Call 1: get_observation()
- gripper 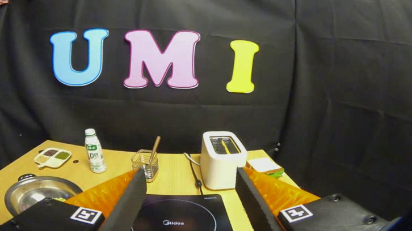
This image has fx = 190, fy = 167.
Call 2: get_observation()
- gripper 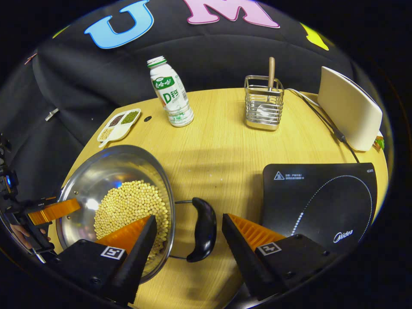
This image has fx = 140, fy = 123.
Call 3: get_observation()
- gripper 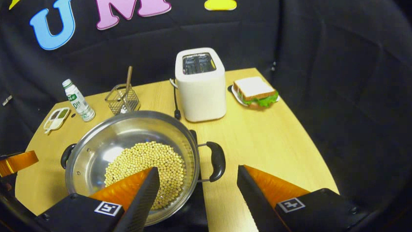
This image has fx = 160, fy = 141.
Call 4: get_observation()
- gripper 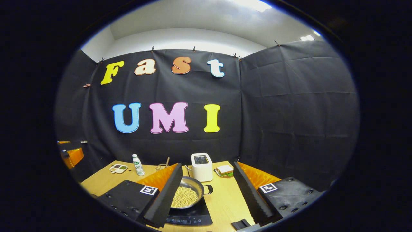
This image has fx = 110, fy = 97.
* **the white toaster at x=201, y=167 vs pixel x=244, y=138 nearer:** white toaster at x=201, y=167
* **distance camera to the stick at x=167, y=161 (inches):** 26
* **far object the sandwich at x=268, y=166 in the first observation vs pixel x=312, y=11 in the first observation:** pixel x=312, y=11 in the first observation
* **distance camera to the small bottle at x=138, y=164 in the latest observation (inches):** 22
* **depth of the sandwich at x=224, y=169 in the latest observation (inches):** 25
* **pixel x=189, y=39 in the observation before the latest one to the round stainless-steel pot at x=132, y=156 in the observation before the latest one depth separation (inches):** 14
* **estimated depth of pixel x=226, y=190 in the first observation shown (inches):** 23
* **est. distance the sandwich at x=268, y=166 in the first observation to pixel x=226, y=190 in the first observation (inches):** 7
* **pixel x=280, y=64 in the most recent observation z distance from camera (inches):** 27
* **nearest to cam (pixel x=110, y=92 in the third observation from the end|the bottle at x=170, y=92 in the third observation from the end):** bottle at x=170, y=92 in the third observation from the end
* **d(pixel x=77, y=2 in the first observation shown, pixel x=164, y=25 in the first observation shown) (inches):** 20
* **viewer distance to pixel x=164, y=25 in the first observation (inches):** 30
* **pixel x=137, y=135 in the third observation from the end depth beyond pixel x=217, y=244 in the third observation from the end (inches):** 8
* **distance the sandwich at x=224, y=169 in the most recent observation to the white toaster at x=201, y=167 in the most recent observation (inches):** 8
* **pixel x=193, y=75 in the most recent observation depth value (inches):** 40
